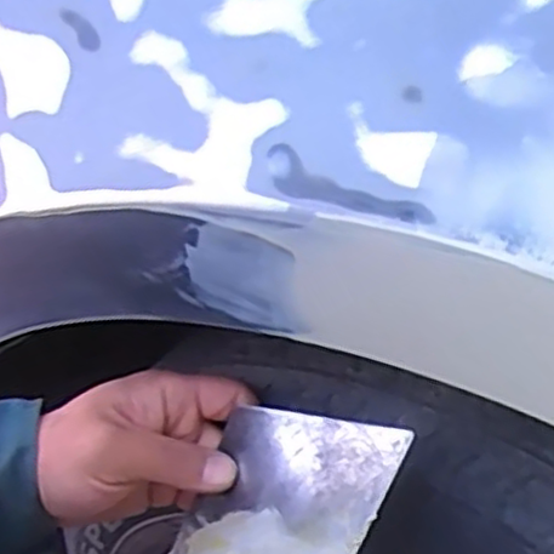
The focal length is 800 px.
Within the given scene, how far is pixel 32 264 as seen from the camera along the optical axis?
1.350 feet

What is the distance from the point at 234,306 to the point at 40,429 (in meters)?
0.131

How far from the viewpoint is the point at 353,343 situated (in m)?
0.316

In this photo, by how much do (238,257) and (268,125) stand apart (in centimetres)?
5.4

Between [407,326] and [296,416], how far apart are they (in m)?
0.103

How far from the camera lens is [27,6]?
39.0cm

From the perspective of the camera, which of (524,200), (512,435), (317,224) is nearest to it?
(524,200)

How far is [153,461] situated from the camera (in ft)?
1.289

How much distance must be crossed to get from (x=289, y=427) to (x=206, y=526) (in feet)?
0.258

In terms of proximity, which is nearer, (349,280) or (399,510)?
(349,280)

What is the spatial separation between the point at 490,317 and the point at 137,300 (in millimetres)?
170

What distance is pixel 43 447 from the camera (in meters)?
0.395

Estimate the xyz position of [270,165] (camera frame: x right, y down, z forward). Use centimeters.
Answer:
(-0.1, -4.1, 31.0)

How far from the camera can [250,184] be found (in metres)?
0.314

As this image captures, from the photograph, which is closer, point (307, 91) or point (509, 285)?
point (509, 285)

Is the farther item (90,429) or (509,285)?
(90,429)

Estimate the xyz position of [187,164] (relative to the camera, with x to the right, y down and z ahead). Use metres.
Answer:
(-0.035, -0.044, 0.334)

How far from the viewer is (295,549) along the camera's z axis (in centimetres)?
36.3

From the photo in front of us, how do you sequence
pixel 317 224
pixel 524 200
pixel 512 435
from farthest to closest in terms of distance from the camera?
pixel 512 435 → pixel 317 224 → pixel 524 200

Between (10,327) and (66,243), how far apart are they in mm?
85

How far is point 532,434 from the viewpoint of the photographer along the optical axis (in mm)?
374

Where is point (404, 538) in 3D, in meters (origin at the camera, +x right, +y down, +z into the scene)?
(0.064, 0.133, 0.390)

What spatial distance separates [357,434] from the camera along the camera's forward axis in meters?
0.351
